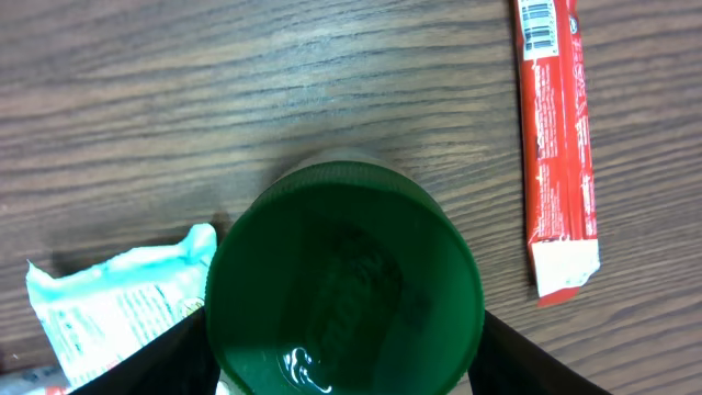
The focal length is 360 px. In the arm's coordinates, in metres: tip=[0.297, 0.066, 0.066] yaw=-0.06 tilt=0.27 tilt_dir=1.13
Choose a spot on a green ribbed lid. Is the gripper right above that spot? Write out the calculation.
Green ribbed lid: at (344, 306)
Spot straight below the gripper: (347, 326)
Error right in the image ~ -0.002 m
Error up in the image ~ 0.012 m
Image right, in the arm's axes = (cos(yaw), sin(yaw)) = (cos(-0.06), sin(-0.06)) = (0.998, -0.060)
Image up, in the arm's axes = (-sin(yaw), cos(yaw)) = (0.060, 0.998)
Move = error right * image right + error up * image up = -0.002 * (0.998, -0.060) + 0.012 * (0.060, 0.998) = (-0.001, 0.012) m
Goal = tip + move = (0.297, 0.066) + (-0.001, 0.012) = (0.296, 0.078) m
Distance to move = sqrt((-0.001)**2 + 0.012**2) = 0.012 m
Lined up (within 0.02 m)? 0.012 < 0.02, so yes
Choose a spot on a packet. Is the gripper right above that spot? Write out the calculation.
Packet: at (559, 185)
Spot straight below the gripper: (347, 326)
Error right in the image ~ 0.102 m
Error up in the image ~ 0.027 m
Image right, in the arm's axes = (cos(yaw), sin(yaw)) = (cos(-0.06), sin(-0.06)) = (0.998, -0.060)
Image up, in the arm's axes = (-sin(yaw), cos(yaw)) = (0.060, 0.998)
Move = error right * image right + error up * image up = 0.102 * (0.998, -0.060) + 0.027 * (0.060, 0.998) = (0.103, 0.021) m
Goal = tip + move = (0.297, 0.066) + (0.103, 0.021) = (0.400, 0.087) m
Distance to move = sqrt(0.103**2 + 0.021**2) = 0.105 m
Lined up (within 0.02 m)? 0.105 >= 0.02, so no
